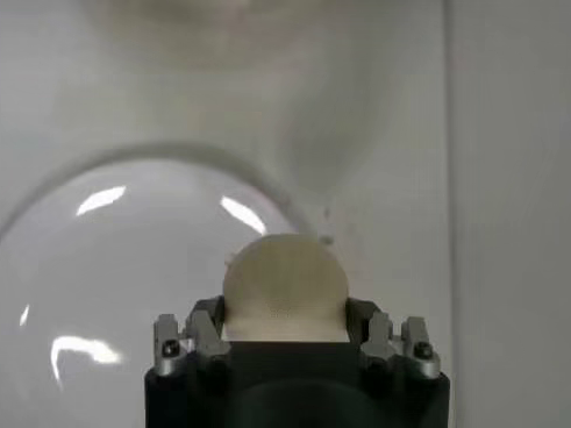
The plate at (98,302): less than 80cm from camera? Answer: yes
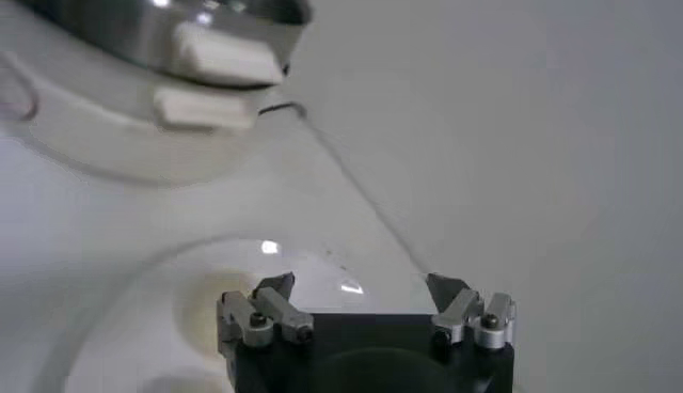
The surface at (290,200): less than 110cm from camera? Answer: yes
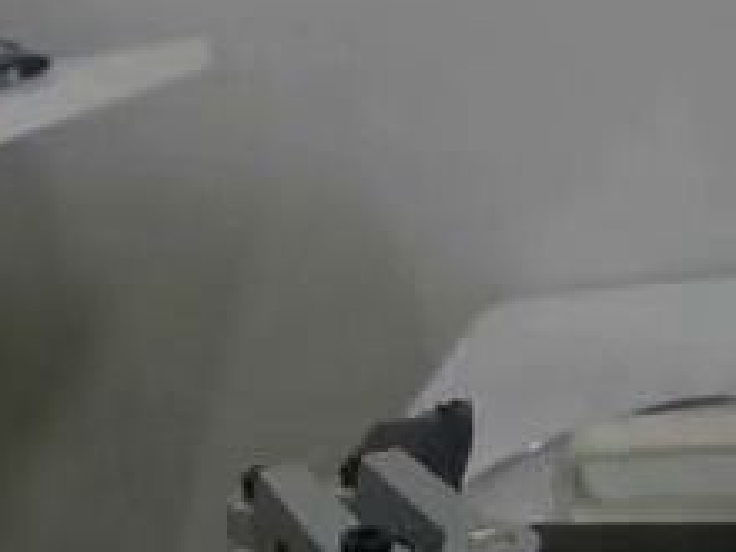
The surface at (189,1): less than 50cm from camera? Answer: no
